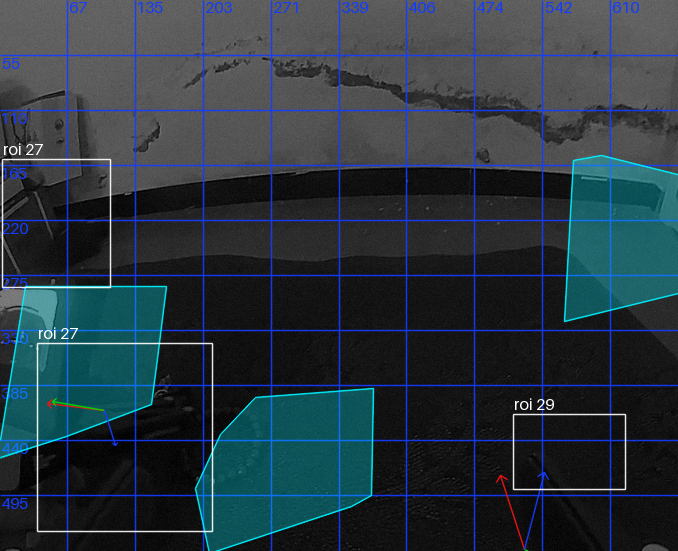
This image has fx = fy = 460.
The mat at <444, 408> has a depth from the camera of 0.30 meters.
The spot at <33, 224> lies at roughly 1.37 meters from the camera.
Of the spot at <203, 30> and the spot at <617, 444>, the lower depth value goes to the spot at <617, 444>.
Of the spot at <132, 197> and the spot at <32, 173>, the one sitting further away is the spot at <132, 197>.
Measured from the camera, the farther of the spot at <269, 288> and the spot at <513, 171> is the spot at <513, 171>.
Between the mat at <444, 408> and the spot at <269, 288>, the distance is 0.21 meters.
